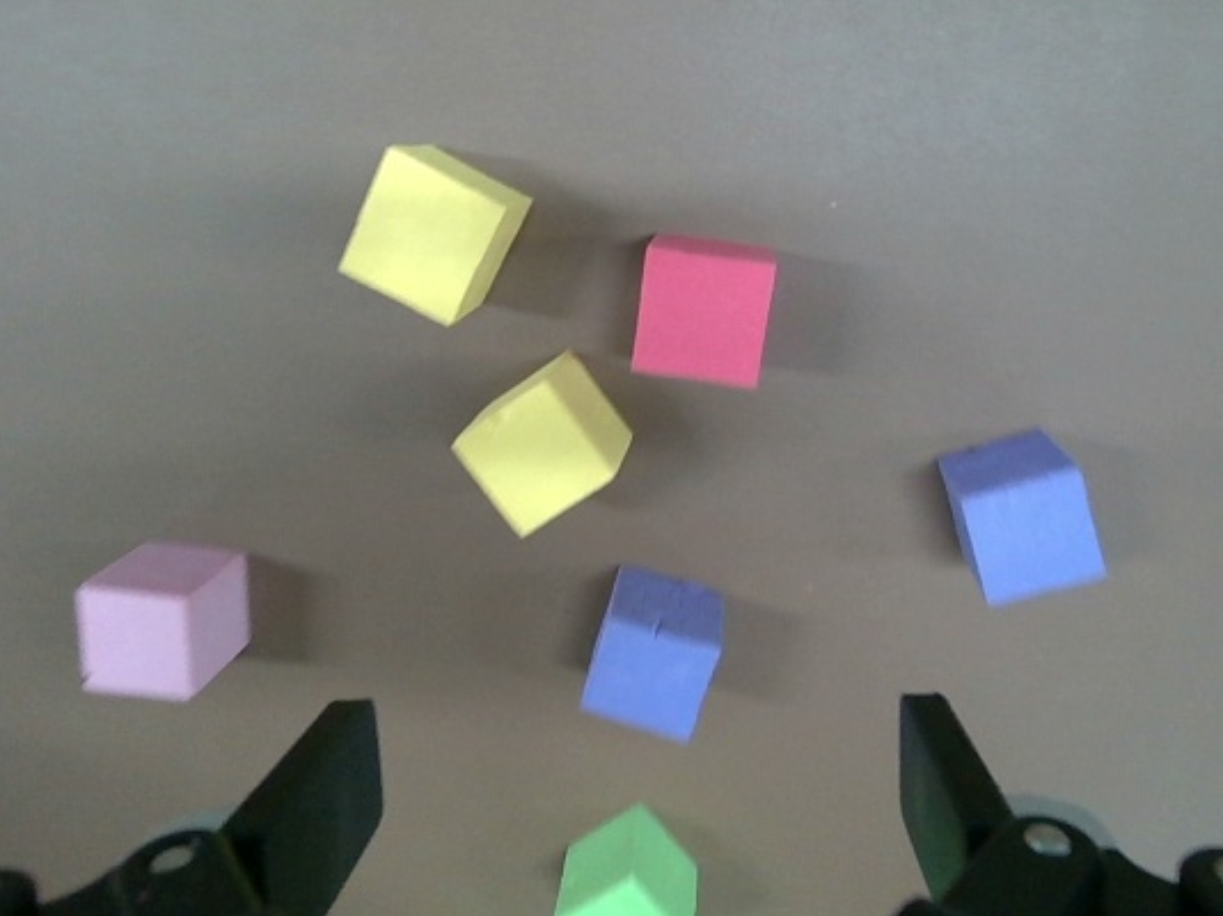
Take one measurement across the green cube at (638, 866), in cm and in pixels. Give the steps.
Actual span ≈ 8.1 cm
Opposite edges: (564, 866), (695, 866)
Span in the image = 695 - 564 = 131 px
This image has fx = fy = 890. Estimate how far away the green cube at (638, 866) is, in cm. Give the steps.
Distance = focal length · actual span / span in the image = 890 · 8.1 / 131 = 55.0 cm
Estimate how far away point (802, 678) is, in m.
0.523
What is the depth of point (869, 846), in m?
0.552
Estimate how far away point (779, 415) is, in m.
0.481
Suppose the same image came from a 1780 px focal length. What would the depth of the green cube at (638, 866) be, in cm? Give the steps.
Distance = focal length · actual span / span in the image = 1780 · 8.1 / 131 = 110.1 cm
